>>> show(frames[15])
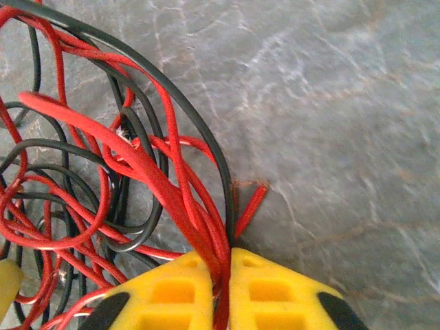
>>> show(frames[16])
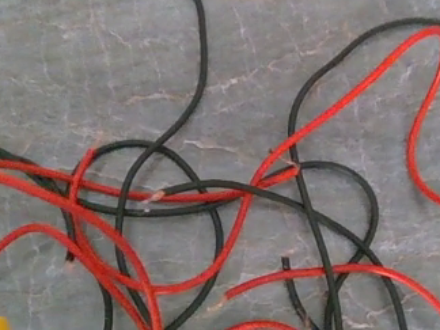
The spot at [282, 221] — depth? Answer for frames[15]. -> The distance between the lens and the spot at [282, 221] is 3.5 in.
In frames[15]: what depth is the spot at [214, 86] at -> The camera sees the spot at [214, 86] at a depth of 4.0 in.
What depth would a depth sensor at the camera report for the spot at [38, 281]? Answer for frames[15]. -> The distance from the camera to the spot at [38, 281] is 6.5 in.
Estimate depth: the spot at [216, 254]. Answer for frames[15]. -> The camera sees the spot at [216, 254] at a depth of 3.3 in.
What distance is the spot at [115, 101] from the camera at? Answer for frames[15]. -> From where the picture was taken, the spot at [115, 101] is about 5.0 in away.
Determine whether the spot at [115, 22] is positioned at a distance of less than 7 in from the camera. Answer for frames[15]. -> Yes
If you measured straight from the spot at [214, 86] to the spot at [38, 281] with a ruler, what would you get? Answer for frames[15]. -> The spot at [38, 281] lies at a distance from the spot at [214, 86] of about 6.5 in.
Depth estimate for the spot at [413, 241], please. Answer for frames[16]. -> From the lens, the spot at [413, 241] is about 9.1 in away.
